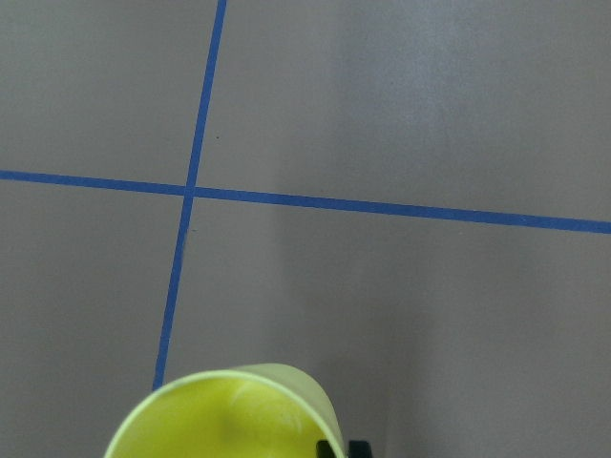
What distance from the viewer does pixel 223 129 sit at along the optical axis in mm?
444

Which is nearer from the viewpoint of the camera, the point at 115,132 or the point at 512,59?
the point at 512,59

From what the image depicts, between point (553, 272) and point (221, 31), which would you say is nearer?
point (553, 272)

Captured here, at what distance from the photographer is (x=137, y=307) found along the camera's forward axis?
0.434 m

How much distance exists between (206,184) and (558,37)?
1.163 feet

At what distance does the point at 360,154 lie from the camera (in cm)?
41.5

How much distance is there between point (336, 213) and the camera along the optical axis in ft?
1.348

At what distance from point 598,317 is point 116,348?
43.3cm

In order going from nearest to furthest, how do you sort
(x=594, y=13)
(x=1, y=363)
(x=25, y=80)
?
(x=594, y=13) < (x=1, y=363) < (x=25, y=80)

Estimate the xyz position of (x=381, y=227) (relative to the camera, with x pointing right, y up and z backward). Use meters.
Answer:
(0.069, 0.000, -0.401)

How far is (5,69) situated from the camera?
0.506 m

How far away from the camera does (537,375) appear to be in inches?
14.22

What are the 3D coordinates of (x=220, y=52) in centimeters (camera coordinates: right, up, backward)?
(-8.9, 18.2, -45.8)

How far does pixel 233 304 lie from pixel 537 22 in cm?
38.4

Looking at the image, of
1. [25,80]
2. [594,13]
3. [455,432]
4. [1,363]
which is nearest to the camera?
[455,432]

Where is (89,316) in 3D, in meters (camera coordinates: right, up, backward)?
(-0.217, -0.089, -0.442)

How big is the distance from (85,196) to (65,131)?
7.9cm

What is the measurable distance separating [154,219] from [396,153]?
0.247 meters

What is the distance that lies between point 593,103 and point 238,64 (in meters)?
0.333

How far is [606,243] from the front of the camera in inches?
14.38

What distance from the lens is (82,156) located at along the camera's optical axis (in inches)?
18.51

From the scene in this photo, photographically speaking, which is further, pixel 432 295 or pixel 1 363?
pixel 1 363

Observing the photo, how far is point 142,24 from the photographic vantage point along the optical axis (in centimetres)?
48.0
